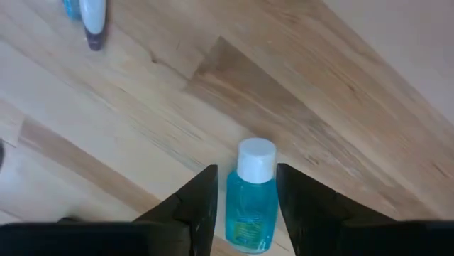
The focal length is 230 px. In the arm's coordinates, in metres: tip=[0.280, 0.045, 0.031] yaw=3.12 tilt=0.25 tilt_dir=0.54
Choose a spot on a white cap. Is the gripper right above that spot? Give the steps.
White cap: pixel (256, 161)
Spot straight below the gripper: (258, 129)
Offset right in the image ≈ 0.001 m
Offset up in the image ≈ -0.011 m
Image right, in the arm's axes = (cos(yaw), sin(yaw)) = (cos(3.12), sin(3.12)) = (-1.000, 0.022)
Image up, in the arm's axes = (-sin(yaw), cos(yaw)) = (-0.022, -1.000)
Move = offset right · image right + offset up · image up = 0.001 · (-1.000, 0.022) + (-0.011) · (-0.022, -1.000) = (-0.001, 0.011) m
Target = tip + move = (0.280, 0.045) + (-0.001, 0.011) = (0.279, 0.056) m
Distance to move = √((-0.001)² + 0.011²) = 0.011 m
Lined up (within 0.02 m)? 0.011 < 0.02, so yes
